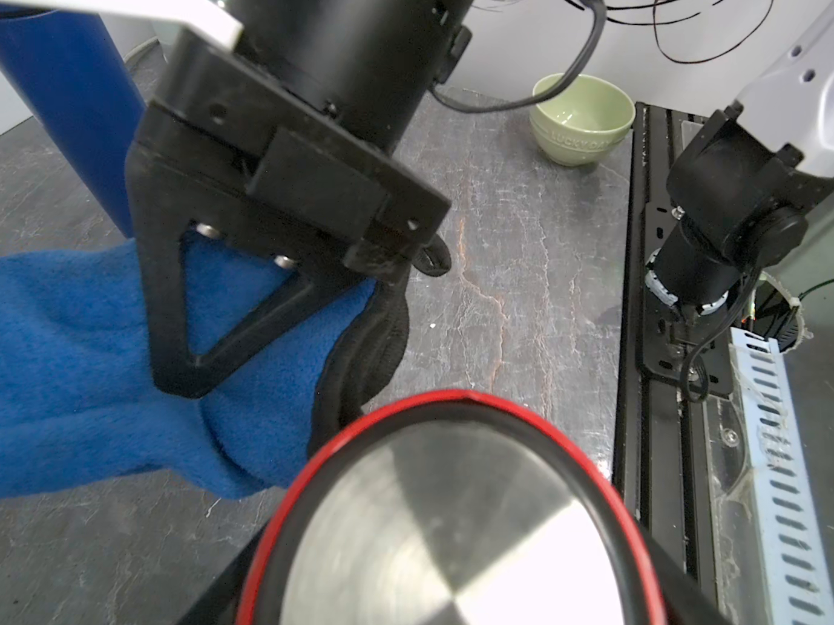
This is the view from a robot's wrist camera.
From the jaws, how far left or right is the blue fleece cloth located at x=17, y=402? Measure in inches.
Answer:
Left by 4.4 inches
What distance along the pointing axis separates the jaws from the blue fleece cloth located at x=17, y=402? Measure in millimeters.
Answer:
About 18 millimeters
